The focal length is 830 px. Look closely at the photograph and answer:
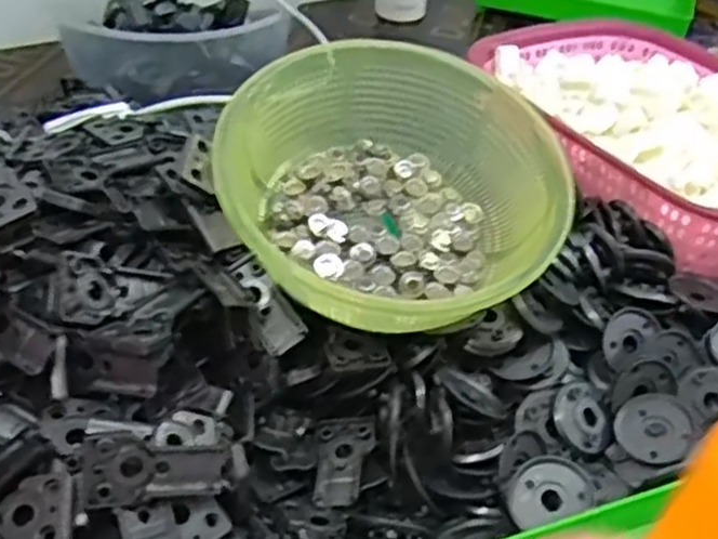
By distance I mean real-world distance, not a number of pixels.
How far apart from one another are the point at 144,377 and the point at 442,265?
0.183 meters

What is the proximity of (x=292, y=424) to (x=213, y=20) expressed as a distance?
0.496 metres

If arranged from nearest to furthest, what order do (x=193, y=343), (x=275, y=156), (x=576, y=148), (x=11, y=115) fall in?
(x=193, y=343), (x=275, y=156), (x=576, y=148), (x=11, y=115)

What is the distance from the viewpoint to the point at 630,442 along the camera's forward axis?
0.456m

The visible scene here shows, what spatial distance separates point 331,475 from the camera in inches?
16.89

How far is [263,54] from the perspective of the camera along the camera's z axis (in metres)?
0.793

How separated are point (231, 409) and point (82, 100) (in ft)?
1.274

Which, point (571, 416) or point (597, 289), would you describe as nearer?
point (571, 416)

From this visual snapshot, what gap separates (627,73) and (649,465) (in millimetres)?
317

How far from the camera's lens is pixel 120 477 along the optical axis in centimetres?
37.6

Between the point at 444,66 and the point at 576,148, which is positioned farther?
the point at 576,148

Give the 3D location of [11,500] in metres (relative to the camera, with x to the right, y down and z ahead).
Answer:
(-0.152, 0.101, 0.368)

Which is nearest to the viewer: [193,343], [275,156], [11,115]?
[193,343]

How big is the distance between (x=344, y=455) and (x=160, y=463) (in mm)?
108

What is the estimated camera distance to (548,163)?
480 mm

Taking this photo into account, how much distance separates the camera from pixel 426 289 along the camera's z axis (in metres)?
0.470

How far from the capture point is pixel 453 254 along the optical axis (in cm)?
49.2

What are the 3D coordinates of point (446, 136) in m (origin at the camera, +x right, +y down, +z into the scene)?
(0.055, -0.084, 0.527)

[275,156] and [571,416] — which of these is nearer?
[571,416]

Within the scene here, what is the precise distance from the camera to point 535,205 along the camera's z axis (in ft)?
1.595

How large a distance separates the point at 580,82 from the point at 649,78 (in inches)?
2.09

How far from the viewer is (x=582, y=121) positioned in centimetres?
63.0

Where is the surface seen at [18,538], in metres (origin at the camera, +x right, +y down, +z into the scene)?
(-0.144, 0.114, 0.358)
